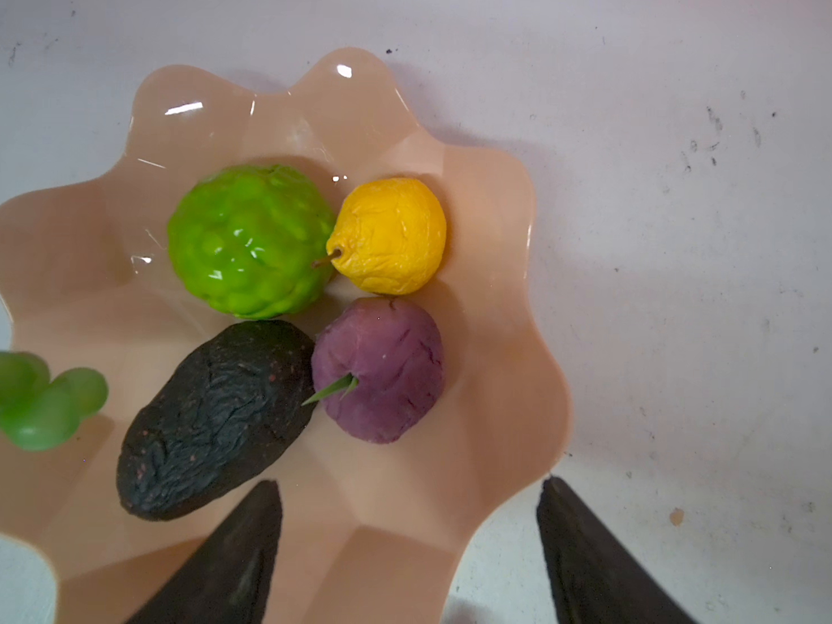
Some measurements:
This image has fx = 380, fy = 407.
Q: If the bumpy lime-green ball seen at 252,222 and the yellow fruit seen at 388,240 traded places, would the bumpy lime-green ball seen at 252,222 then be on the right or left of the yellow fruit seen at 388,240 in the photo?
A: right
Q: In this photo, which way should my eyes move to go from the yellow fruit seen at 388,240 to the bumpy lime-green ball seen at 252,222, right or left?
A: left
